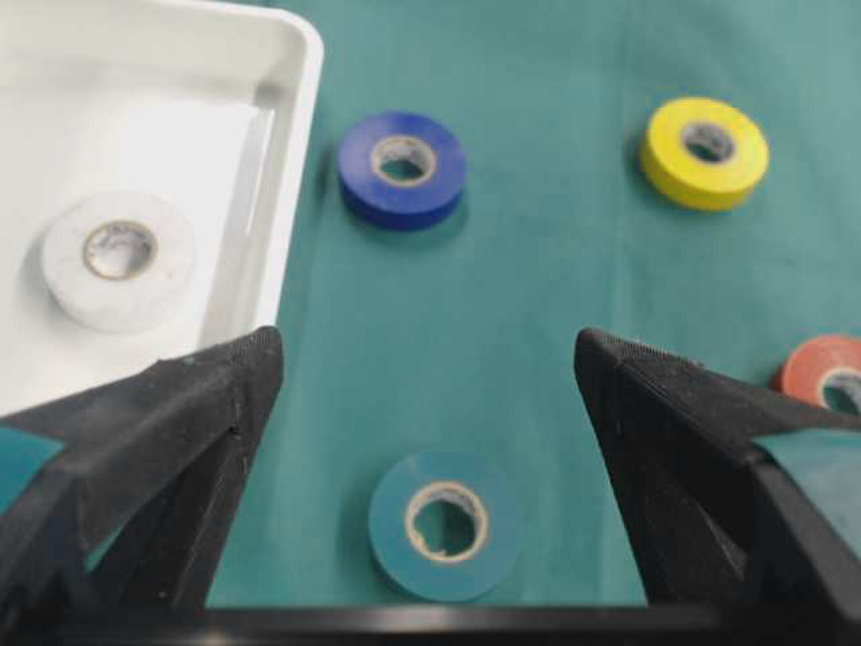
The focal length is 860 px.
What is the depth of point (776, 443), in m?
0.098
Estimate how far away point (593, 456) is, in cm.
43.4
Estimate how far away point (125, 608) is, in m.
0.121
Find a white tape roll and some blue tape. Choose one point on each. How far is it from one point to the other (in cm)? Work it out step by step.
White tape roll: pixel (117, 256), depth ≈ 45.2 cm
Blue tape: pixel (417, 202), depth ≈ 47.7 cm
Difference across the image ≈ 16.2 cm
Depth difference = 47.7 - 45.2 = 2.5 cm
Straight-line distance = sqrt(difference across the image^2 + depth difference^2) = sqrt(16.2^2 + 2.5^2) = 16.4 cm
